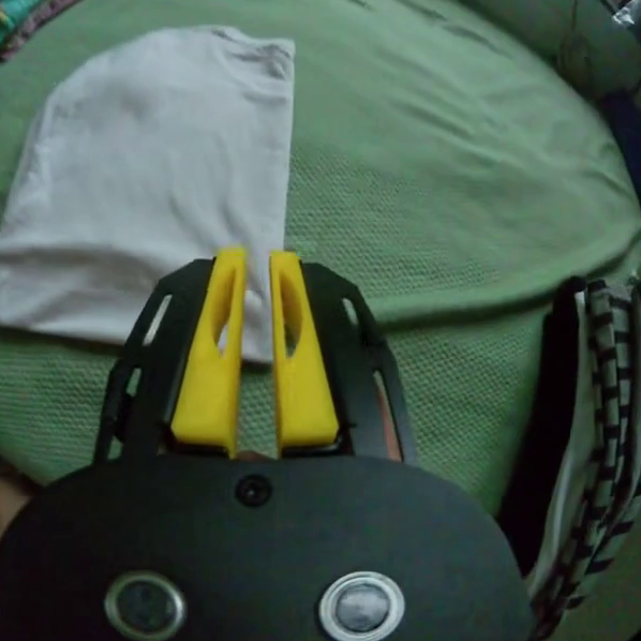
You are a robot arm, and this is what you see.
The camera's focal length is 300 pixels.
Less than 30 centimetres between the lens and point (56, 204)? Reply YES or NO.
=> YES.
Find the depth of point (203, 429).
=> 6.2 centimetres.
How far off is point (280, 74) from whoever took this picture?
=> 24.2 centimetres.
Point (471, 170) vs point (286, 78): is the first one nearer the camera? Reply YES or NO.
=> NO.
Who is nearer to the camera, point (244, 234) or point (363, 132)?
=> Point (244, 234).
Calculate the distance from point (363, 132) to point (286, 78).
=> 10.1 centimetres.
Using depth, how far is point (203, 429) from point (471, 170)?
=> 40.0 centimetres.
